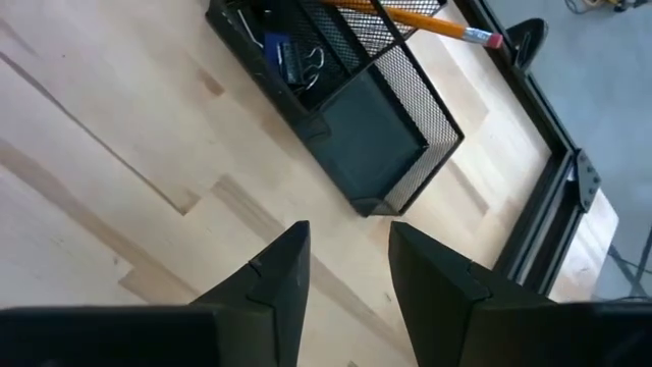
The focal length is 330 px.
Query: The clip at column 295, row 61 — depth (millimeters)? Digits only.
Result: 252
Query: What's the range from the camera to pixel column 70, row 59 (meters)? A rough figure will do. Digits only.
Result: 0.21
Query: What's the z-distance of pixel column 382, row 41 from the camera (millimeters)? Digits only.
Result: 238
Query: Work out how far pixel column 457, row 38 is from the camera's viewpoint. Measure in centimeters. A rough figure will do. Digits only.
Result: 19
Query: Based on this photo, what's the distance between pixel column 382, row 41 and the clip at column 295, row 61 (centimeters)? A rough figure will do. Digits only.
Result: 7
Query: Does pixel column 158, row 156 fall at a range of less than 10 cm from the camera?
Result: No.
